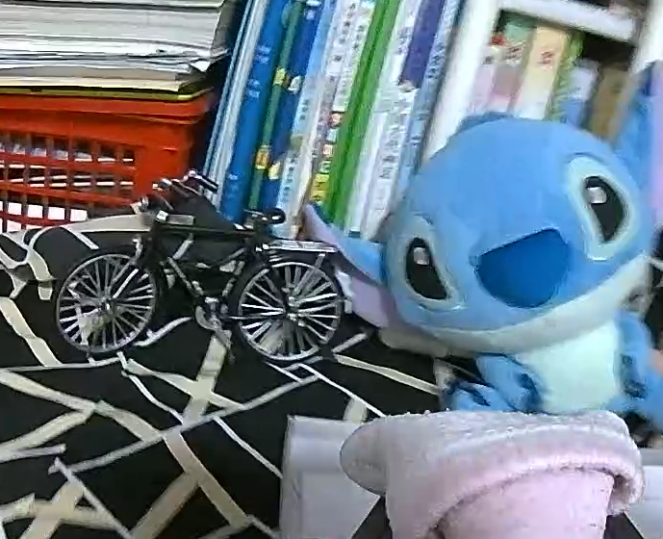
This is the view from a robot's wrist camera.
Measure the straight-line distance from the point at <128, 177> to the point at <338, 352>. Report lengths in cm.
about 17.2 cm

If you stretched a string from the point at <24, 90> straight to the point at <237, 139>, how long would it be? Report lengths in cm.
about 13.7 cm

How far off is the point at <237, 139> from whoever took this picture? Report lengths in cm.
about 44.1 cm

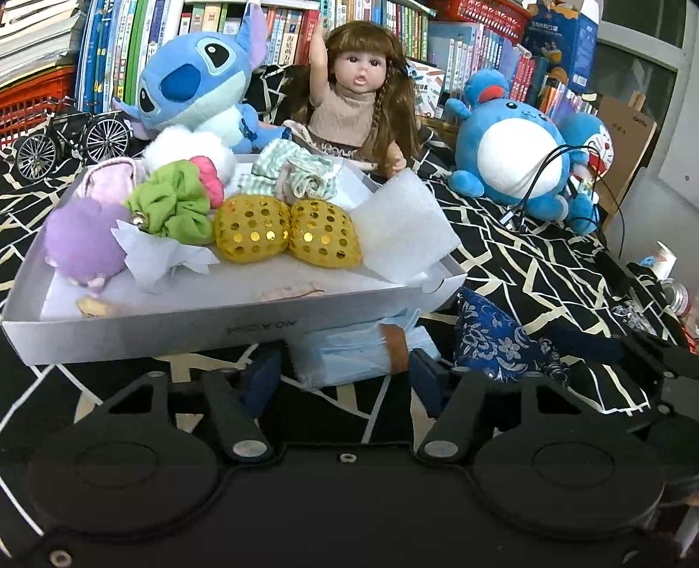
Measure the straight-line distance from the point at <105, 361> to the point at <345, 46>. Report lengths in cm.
about 40.6 cm

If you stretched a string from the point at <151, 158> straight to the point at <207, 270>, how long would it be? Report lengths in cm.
about 14.9 cm

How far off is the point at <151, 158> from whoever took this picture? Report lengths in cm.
about 24.9 cm

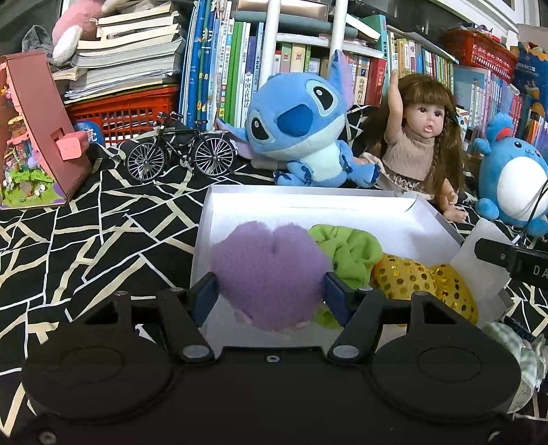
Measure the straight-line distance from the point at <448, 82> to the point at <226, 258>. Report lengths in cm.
about 63.4 cm

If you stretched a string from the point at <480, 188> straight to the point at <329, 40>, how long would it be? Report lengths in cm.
about 42.5 cm

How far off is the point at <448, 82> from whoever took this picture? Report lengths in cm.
about 43.7 cm

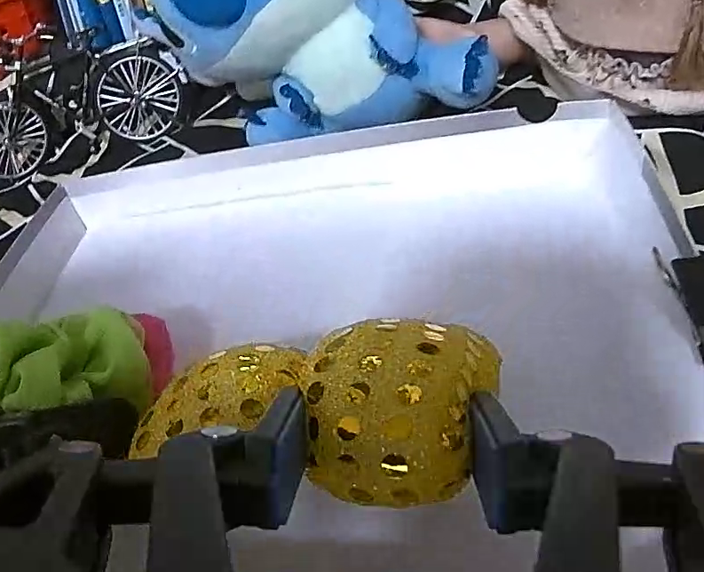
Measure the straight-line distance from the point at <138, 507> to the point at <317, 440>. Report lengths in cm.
about 6.4 cm

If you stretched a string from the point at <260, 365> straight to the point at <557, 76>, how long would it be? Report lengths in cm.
about 26.4 cm

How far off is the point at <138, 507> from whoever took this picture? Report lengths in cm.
about 9.5 cm

